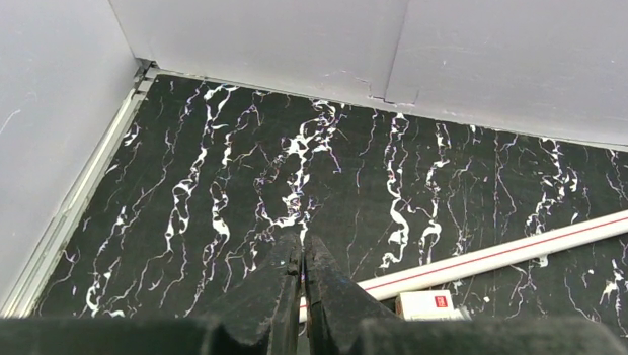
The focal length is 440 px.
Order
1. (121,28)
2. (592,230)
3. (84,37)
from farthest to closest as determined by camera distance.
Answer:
1. (121,28)
2. (84,37)
3. (592,230)

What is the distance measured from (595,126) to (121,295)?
65.3 cm

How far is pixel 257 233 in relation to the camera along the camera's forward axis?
53.3cm

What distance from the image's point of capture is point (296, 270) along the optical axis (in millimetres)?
115

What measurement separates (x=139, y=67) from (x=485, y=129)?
54.4 cm

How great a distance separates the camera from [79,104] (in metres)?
0.591

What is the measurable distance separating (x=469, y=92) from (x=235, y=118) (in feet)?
1.072

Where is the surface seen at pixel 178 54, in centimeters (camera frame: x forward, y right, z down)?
(66.0, -20.4, -18.6)

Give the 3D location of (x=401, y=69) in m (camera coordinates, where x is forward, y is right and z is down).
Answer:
(0.593, 0.117, -0.145)

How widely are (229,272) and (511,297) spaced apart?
12.77 inches

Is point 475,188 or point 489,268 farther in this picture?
point 475,188

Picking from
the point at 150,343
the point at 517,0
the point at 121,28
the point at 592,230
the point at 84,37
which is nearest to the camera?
the point at 150,343

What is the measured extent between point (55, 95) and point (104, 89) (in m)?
0.105

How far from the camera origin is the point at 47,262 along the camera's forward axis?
0.511 metres

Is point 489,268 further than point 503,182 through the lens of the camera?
No

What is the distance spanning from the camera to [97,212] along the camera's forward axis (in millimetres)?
542

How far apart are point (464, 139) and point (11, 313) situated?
2.005 feet

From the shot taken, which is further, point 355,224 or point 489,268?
point 355,224

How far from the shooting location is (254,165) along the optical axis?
58.6cm

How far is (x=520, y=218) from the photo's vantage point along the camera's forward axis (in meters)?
0.551

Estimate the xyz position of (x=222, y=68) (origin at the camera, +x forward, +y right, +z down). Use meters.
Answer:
(0.660, -0.138, -0.164)

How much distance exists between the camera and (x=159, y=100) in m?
0.643

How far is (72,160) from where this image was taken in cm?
59.7
